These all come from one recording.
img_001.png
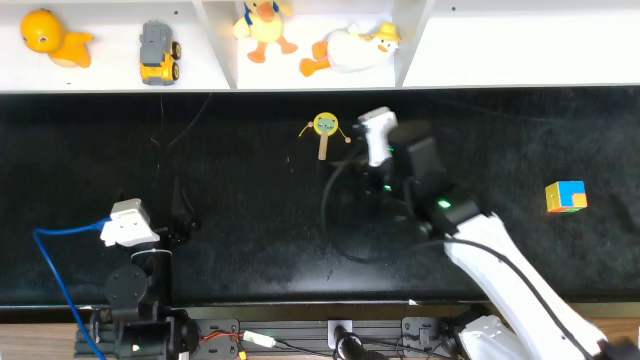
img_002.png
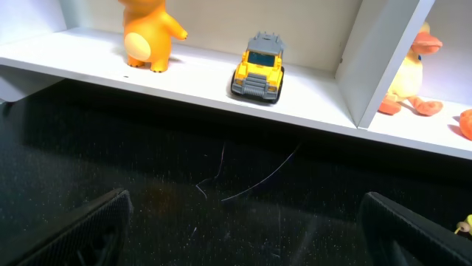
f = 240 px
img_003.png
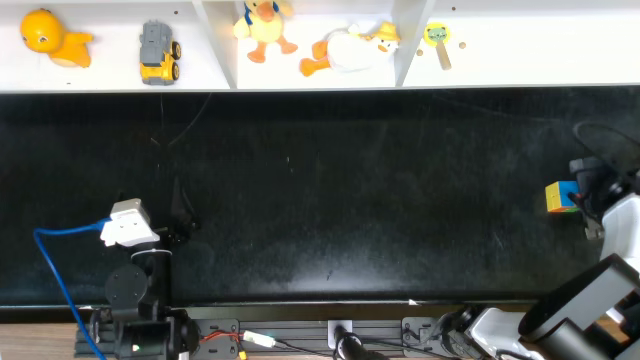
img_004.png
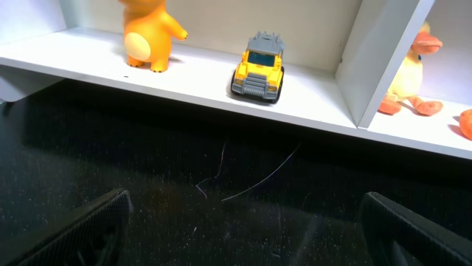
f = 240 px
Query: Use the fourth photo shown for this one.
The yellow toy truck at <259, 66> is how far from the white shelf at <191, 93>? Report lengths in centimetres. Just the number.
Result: 9.1
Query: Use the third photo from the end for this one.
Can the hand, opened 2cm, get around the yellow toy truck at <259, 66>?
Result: no
